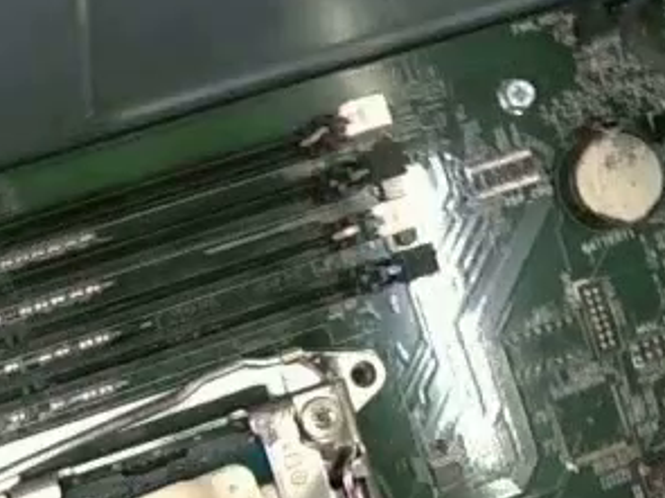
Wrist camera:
<question>For the point at (46, 147) and the point at (566, 25), which is farther from the camera?</question>
<answer>point at (566, 25)</answer>
<question>Measure how far the point at (91, 192) and the point at (566, 25) are from each other. Measure in mm. Roughly is fine.</question>
<answer>113</answer>
<question>Does the point at (627, 404) lie beyond 100mm of the camera? Reply YES or NO.</question>
<answer>YES.</answer>
